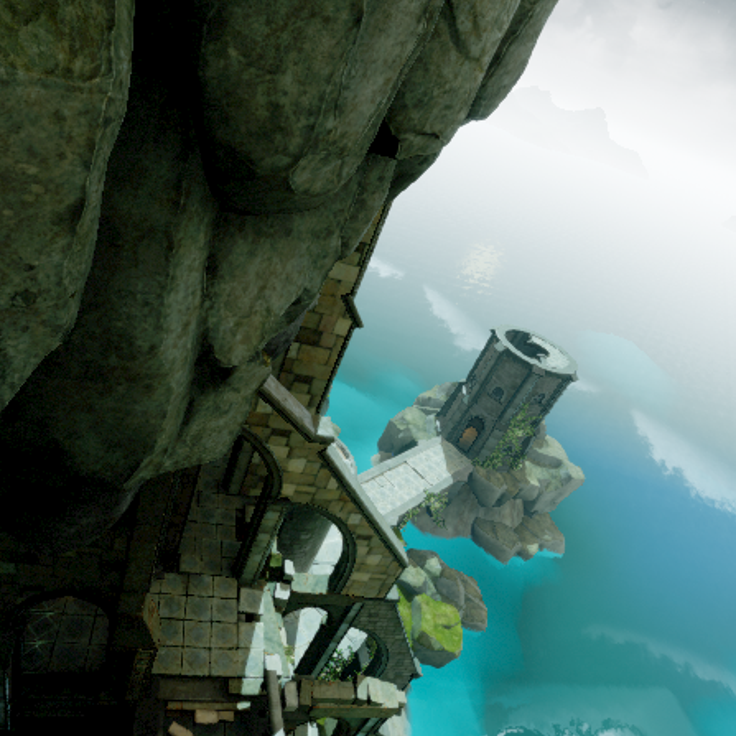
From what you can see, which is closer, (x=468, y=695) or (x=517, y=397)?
(x=468, y=695)

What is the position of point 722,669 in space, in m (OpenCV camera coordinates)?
(31.05, 26.94, 50.31)

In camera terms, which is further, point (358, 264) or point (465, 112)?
point (358, 264)

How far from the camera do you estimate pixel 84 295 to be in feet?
15.2

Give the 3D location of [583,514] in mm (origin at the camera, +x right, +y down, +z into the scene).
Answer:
(26484, 18519, 69273)

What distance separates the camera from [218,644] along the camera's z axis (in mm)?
16571

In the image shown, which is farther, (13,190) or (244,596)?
(244,596)

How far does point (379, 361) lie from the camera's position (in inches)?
2894

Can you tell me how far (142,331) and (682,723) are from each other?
55.1 m

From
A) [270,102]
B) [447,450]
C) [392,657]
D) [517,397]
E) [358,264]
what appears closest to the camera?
[270,102]

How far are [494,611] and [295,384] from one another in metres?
32.7

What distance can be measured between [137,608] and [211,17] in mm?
12661

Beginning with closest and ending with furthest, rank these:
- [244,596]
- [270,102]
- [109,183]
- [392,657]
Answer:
[270,102], [109,183], [244,596], [392,657]

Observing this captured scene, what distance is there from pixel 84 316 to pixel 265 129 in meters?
2.47

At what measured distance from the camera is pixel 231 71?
11.4ft

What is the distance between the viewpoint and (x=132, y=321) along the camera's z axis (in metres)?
4.98

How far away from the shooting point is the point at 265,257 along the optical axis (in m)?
6.13

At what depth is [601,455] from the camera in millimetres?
80614

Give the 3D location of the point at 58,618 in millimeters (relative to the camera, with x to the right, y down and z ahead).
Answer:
(-9684, 7826, 15217)

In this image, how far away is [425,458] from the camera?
4322 centimetres

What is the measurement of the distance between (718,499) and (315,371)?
77737 mm

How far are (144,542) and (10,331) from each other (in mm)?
8663

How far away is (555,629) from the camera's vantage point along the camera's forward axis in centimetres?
4999
